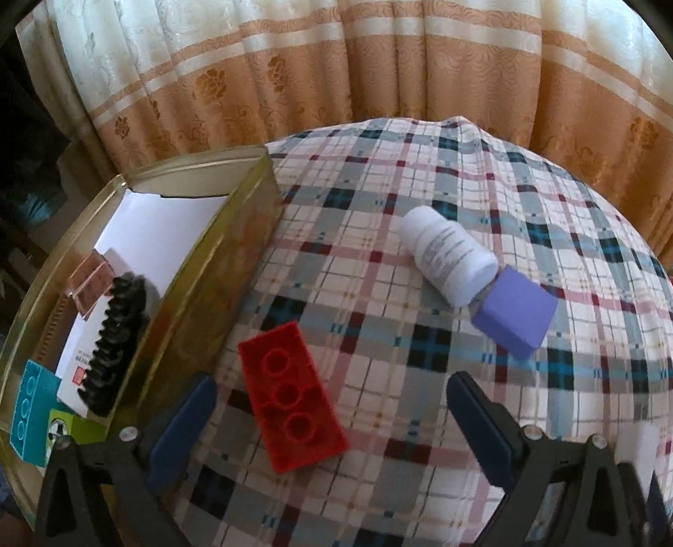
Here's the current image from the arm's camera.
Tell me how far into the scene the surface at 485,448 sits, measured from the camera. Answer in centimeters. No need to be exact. 7 centimeters
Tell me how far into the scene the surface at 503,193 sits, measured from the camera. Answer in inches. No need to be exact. 8 inches
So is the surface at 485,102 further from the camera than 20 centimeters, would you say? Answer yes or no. Yes
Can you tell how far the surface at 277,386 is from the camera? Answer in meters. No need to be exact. 0.11 meters
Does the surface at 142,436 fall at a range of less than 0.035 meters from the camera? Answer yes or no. No
